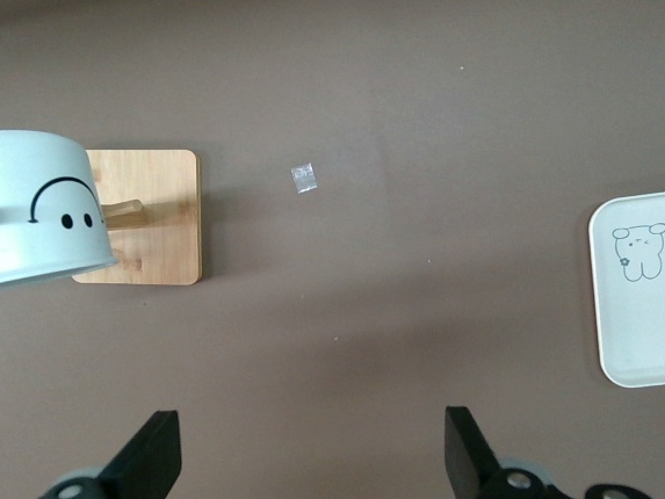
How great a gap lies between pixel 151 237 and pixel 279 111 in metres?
0.213

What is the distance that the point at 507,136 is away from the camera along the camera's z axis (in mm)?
500

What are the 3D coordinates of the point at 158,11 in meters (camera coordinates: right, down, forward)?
(-0.202, -0.277, 0.522)

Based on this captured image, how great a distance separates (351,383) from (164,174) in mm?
334

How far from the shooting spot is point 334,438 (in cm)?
55.4

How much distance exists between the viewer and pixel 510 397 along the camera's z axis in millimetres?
529

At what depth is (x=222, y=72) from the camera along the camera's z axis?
523 millimetres

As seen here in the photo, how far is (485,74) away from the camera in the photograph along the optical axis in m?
0.496

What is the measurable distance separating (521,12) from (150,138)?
17.62 inches

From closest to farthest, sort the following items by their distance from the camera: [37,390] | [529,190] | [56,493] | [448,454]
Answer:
[56,493] → [448,454] → [529,190] → [37,390]

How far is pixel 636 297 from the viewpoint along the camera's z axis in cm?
50.2

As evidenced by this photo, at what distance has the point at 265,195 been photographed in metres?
0.532

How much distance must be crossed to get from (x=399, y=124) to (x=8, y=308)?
1.767 ft

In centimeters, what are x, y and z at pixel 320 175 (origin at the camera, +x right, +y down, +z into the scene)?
(-1.3, -8.6, 52.4)

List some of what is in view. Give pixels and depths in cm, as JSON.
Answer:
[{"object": "cup", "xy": [28, 225], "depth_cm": 26.3}, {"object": "small scrap", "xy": [304, 176], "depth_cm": 52.6}]

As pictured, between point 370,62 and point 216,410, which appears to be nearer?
point 370,62

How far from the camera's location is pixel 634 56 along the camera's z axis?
0.480 meters

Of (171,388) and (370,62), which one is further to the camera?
(171,388)
